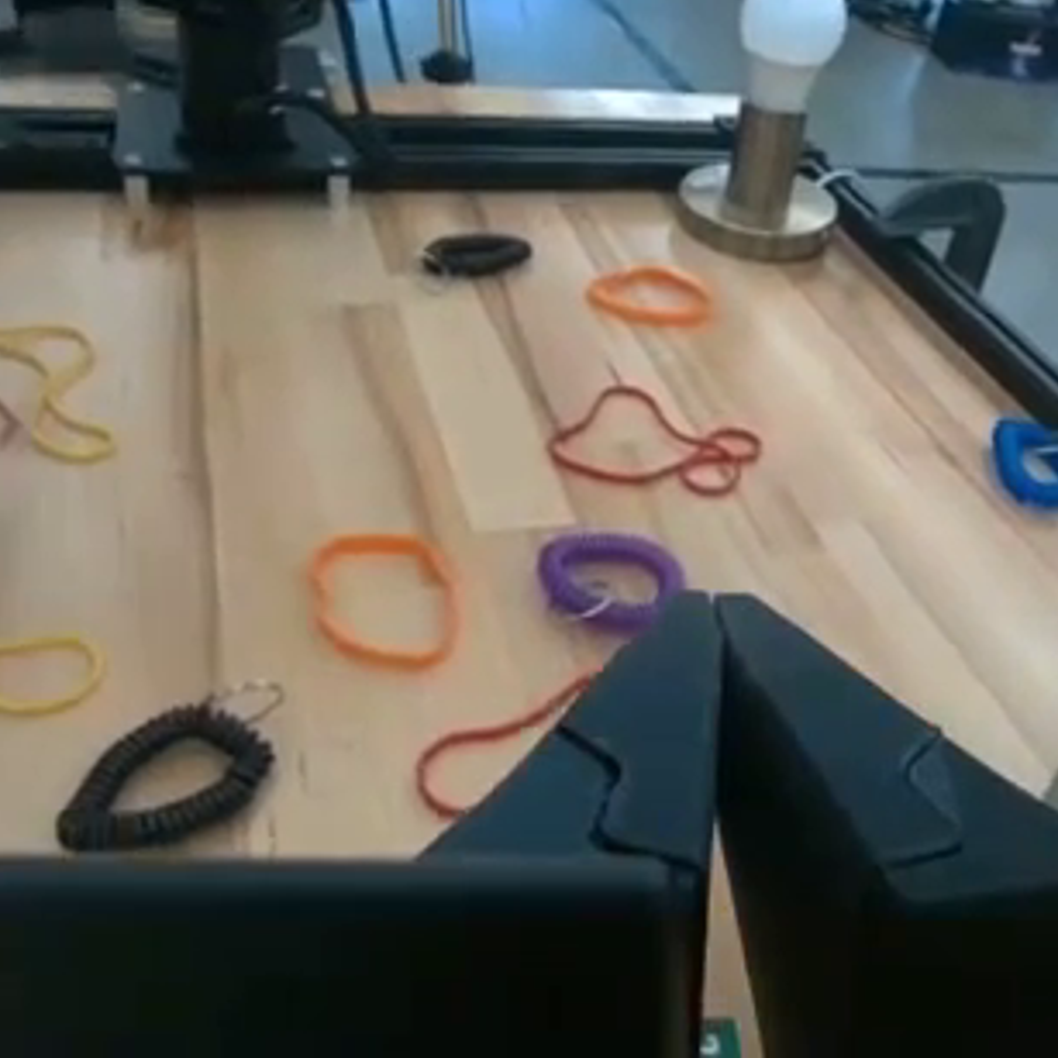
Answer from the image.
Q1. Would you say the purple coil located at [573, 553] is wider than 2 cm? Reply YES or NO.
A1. YES

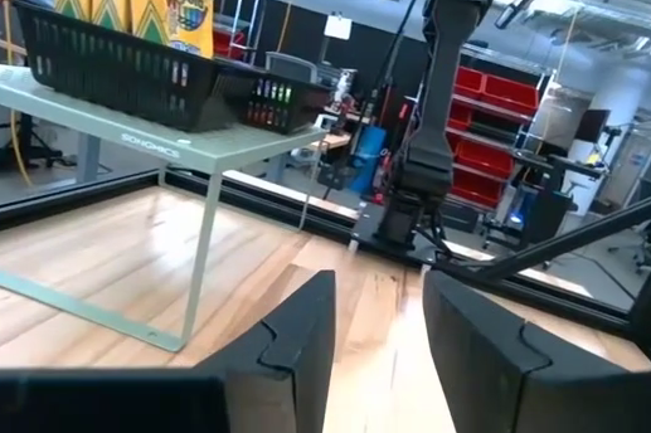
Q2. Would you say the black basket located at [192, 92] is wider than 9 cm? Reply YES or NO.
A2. NO

